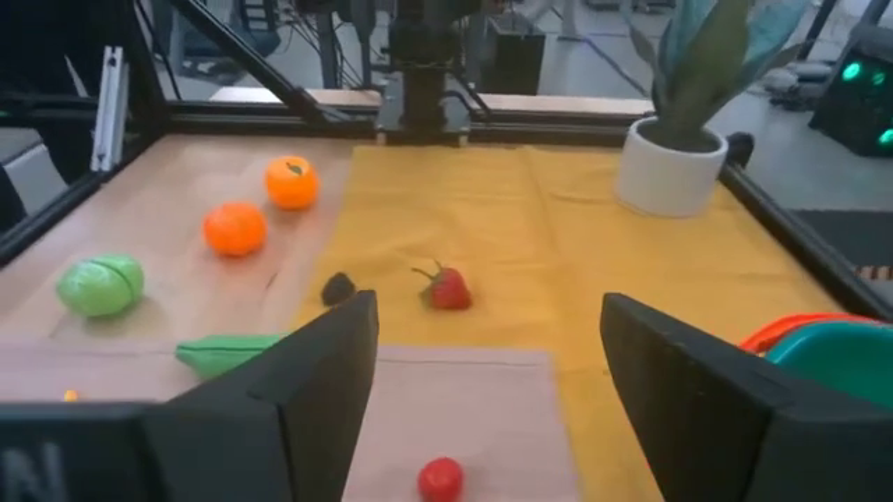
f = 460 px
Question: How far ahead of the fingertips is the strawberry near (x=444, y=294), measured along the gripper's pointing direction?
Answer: 0.223 meters.

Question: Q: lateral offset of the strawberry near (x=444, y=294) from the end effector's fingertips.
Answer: Left 0.011 meters.

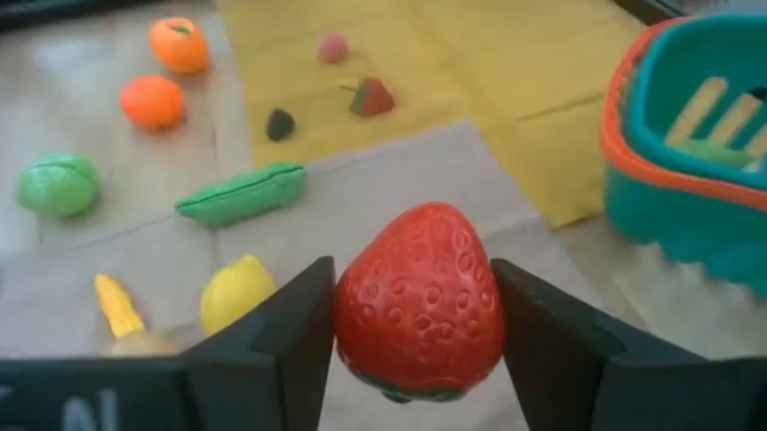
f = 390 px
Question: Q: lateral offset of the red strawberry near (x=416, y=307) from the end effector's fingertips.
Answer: Left 0.003 meters.

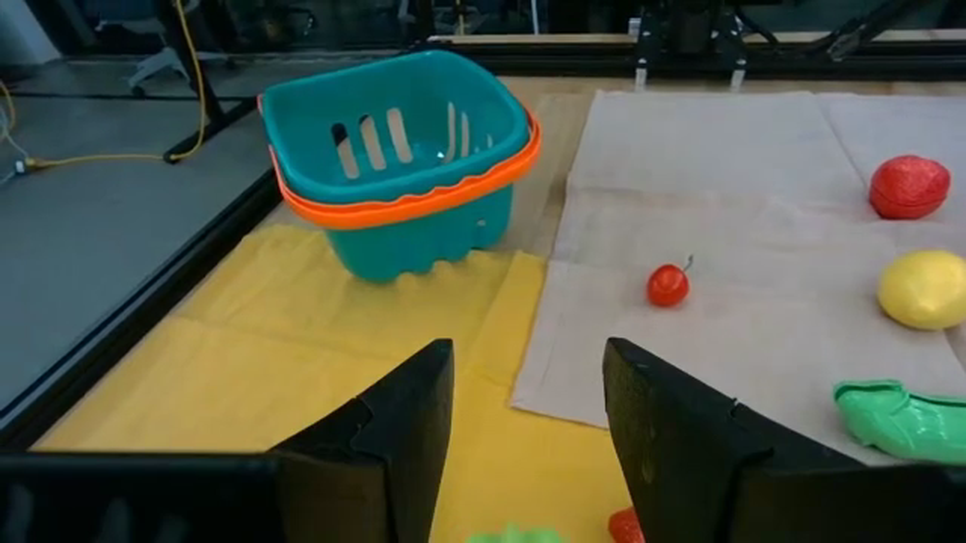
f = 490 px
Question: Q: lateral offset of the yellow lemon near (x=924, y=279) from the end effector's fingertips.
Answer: Right 0.223 meters.

